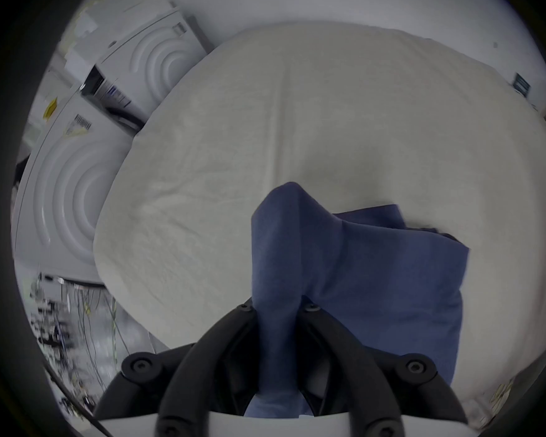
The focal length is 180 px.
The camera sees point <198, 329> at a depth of 19.6 cm.
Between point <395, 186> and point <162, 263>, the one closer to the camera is point <395, 186>.
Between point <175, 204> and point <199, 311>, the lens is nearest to point <199, 311>.
